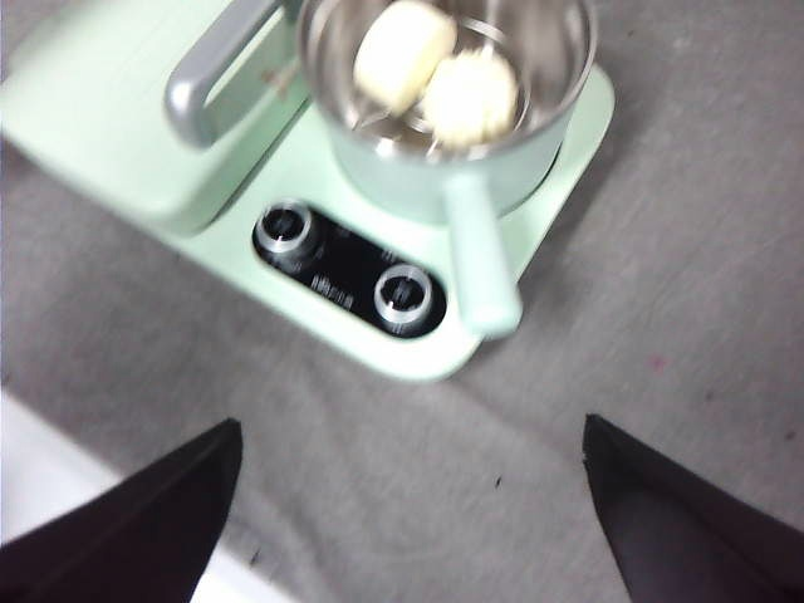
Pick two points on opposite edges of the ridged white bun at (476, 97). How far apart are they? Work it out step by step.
Physical size: about 5.2 cm
Opposite edges: (425, 117), (515, 83)
Size in the image = sqrt((515 - 425)^2 + (117 - 83)^2) = 96 px
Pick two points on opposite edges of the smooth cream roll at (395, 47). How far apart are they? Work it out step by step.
Physical size: about 4.1 cm
Opposite edges: (370, 28), (431, 74)
Size in the image = sqrt((431 - 370)^2 + (74 - 28)^2) = 76 px
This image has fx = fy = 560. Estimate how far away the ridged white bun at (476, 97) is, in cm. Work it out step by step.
Distance = focal length * physical size / size in the image = 560 * 5.2 / 96 = 30.3 cm
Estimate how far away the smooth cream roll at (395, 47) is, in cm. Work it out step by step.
Distance = focal length * physical size / size in the image = 560 * 4.1 / 76 = 30.2 cm
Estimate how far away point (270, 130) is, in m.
0.37
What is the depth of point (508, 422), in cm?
37.2
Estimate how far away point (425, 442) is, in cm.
37.0
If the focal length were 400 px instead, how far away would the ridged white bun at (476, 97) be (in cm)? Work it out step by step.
Distance = focal length * physical size / size in the image = 400 * 5.2 / 96 = 21.7 cm
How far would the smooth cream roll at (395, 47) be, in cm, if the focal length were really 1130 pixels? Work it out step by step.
Distance = focal length * physical size / size in the image = 1130 * 4.1 / 76 = 61.0 cm
